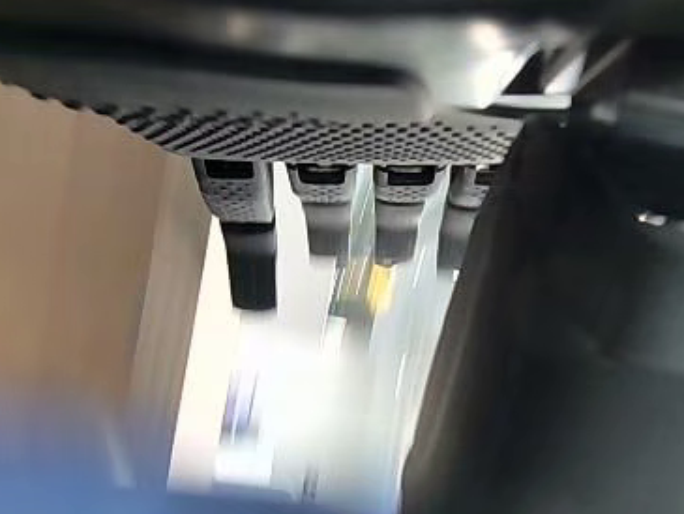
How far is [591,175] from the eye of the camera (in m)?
0.045

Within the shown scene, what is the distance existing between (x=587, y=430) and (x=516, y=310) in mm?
12

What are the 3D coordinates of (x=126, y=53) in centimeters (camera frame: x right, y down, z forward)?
(-1.8, -1.7, 5.1)

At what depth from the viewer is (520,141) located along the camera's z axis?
2.23 inches

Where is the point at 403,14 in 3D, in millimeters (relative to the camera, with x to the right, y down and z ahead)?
(5, -18, 45)

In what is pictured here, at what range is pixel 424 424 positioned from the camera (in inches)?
2.62

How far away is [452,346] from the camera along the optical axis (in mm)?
60

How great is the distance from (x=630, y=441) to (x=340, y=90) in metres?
0.040

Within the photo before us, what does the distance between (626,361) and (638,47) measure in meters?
0.026

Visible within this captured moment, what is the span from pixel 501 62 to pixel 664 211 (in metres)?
0.019

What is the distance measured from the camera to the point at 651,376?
43mm

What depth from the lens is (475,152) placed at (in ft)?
0.275

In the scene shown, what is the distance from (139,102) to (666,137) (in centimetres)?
5.0

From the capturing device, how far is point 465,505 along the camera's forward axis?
5.4 centimetres

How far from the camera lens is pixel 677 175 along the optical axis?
0.152 feet

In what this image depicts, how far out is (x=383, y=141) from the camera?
3.11 inches

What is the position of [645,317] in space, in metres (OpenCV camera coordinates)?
(0.023, 0.005, 0.042)
